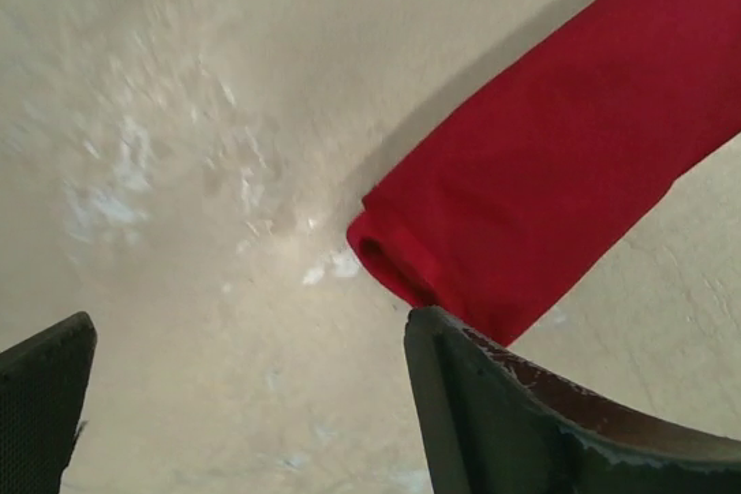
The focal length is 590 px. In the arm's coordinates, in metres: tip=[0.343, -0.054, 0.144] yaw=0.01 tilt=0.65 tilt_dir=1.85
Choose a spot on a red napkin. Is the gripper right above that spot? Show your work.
Red napkin: at (556, 156)
Spot straight below the gripper: (326, 221)
Gap right in the image ≈ 0.091 m
Gap up in the image ≈ 0.034 m
Image right, in the arm's axes = (cos(yaw), sin(yaw)) = (cos(0.01), sin(0.01)) = (1.000, 0.010)
Image up, in the arm's axes = (-sin(yaw), cos(yaw)) = (-0.010, 1.000)
Move = gap right × image right + gap up × image up = 0.091 × (1.000, 0.010) + 0.034 × (-0.010, 1.000) = (0.091, 0.035) m
New position = tip + move = (0.343, -0.054) + (0.091, 0.035) = (0.434, -0.019) m
Distance to move = √(0.091² + 0.035²) = 0.097 m
Lined up (within 0.02 m)? 0.097 ≥ 0.02, so no
